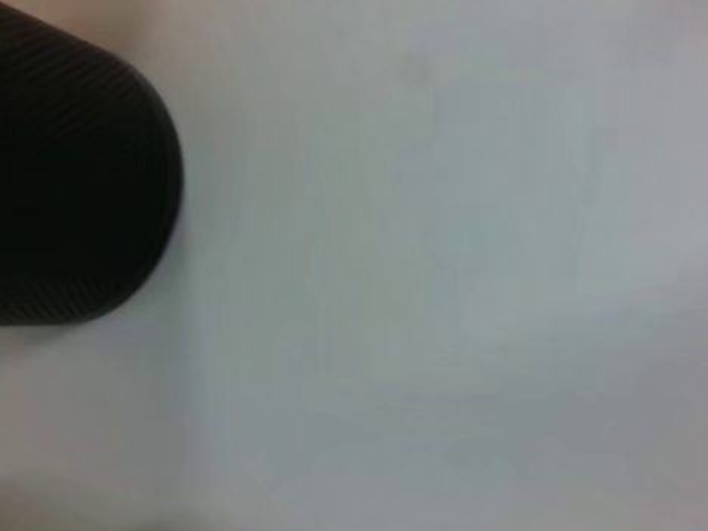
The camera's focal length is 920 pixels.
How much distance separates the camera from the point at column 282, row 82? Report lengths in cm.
Around 23.6 cm.

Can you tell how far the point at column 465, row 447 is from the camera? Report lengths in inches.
Close to 8.5 in.

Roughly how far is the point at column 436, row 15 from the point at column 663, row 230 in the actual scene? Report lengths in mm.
The distance is about 73 mm.

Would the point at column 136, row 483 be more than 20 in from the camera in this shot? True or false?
False.

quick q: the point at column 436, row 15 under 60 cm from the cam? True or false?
True.

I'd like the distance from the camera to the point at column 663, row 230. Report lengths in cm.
It's roughly 20.4 cm from the lens.

